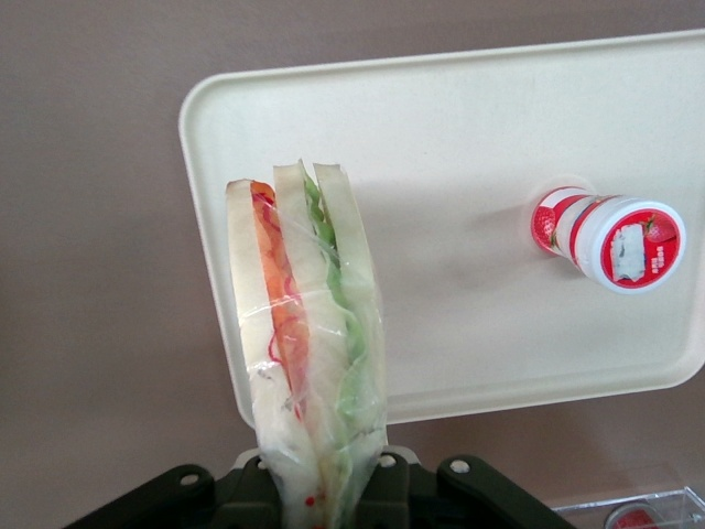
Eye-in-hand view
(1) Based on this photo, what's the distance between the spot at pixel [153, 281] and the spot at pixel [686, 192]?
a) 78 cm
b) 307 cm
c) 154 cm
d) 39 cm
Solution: d
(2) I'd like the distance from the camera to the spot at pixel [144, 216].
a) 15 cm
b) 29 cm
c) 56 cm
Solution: b
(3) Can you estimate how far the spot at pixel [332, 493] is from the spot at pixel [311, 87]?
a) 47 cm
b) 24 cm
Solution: b
